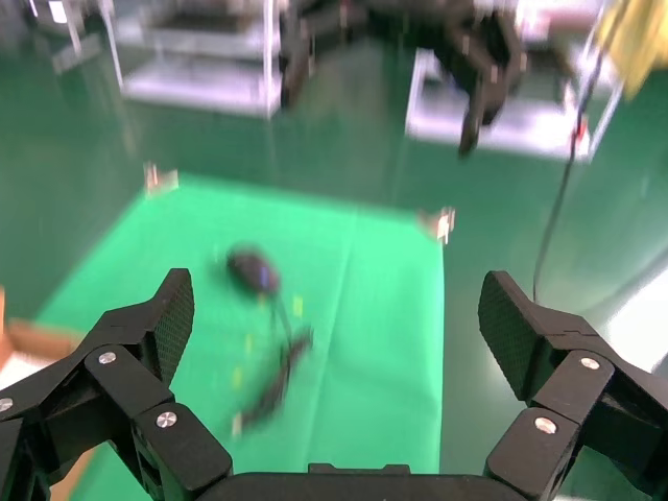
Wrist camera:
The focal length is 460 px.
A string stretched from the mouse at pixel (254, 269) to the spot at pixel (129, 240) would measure twenty-five centimetres.
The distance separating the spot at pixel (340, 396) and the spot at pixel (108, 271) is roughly forty-two centimetres.
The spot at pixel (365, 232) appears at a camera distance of eighty-three centimetres.
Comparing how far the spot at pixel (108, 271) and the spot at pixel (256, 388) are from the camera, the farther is the spot at pixel (108, 271).
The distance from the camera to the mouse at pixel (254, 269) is seventy-one centimetres.
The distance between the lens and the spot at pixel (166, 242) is seventy-eight centimetres.
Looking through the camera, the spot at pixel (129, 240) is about seventy-seven centimetres away.
